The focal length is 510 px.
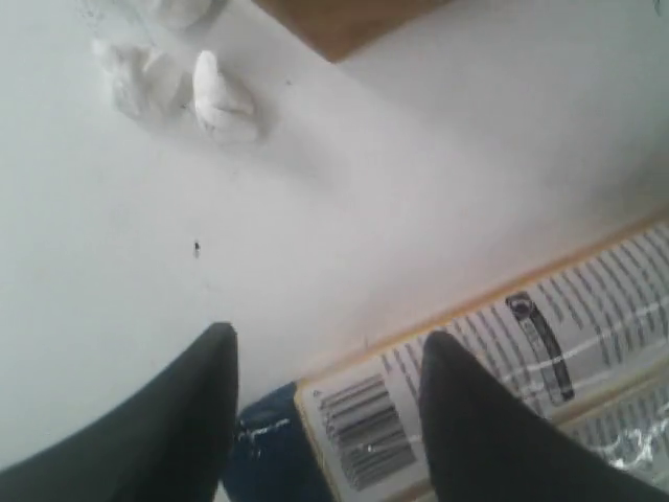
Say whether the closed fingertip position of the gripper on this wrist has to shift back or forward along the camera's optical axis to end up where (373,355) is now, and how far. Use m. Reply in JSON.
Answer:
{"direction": "forward", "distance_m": 0.054}

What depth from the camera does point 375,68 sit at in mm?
183

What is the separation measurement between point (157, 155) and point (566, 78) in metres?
0.15

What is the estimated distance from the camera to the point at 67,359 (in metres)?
0.18

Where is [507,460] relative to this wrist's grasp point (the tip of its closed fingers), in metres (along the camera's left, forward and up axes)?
(-0.024, -0.049, 0.000)

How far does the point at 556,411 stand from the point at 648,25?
5.55 inches

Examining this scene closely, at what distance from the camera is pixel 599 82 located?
18.8 centimetres

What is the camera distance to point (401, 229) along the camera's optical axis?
18.6 centimetres

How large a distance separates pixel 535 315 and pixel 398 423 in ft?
0.19

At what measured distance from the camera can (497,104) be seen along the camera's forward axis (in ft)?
0.61

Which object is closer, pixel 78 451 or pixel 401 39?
pixel 78 451

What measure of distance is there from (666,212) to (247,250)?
153mm

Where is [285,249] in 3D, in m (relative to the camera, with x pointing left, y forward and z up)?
(0.017, 0.184, -0.008)

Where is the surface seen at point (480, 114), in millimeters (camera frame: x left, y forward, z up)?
(-53, 186, 41)

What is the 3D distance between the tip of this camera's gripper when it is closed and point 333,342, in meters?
0.07

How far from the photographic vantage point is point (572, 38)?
0.19m

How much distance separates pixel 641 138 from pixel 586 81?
2.9cm

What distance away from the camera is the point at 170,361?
18.3 cm

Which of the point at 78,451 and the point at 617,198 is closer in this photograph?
the point at 78,451

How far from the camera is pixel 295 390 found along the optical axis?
0.17m

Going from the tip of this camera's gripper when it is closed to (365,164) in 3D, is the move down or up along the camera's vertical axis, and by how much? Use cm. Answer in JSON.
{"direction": "up", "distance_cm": 5.5}

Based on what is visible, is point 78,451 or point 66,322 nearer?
point 78,451

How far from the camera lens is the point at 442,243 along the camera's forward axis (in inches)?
7.37

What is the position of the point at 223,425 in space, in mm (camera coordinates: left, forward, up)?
(22, 105, -40)

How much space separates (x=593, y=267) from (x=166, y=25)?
0.17 meters
